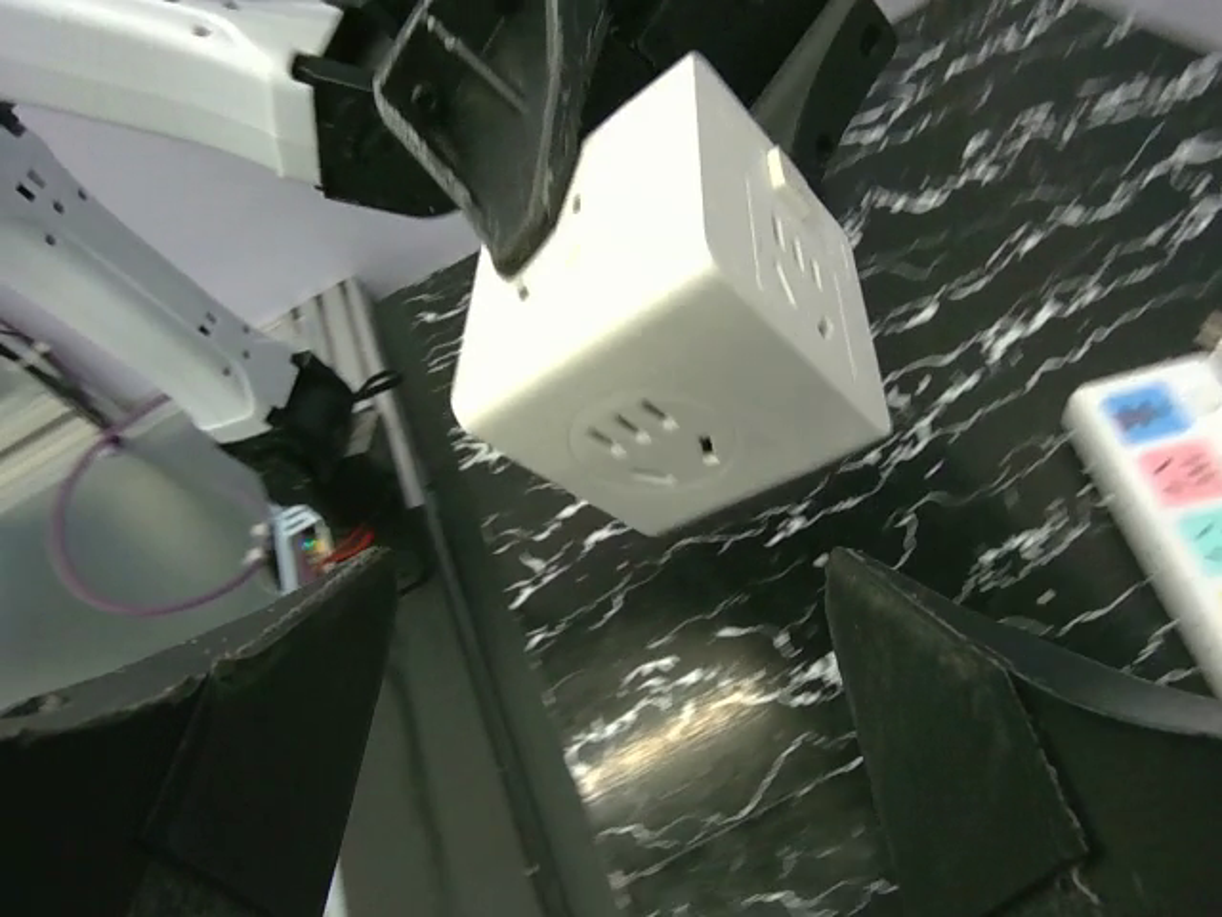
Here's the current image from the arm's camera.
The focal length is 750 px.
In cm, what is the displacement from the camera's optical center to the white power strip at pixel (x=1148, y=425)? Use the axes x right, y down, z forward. (30.4, -2.4, 42.5)
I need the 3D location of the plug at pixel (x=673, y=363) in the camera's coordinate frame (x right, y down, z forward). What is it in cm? (0.9, -1.7, 12.1)
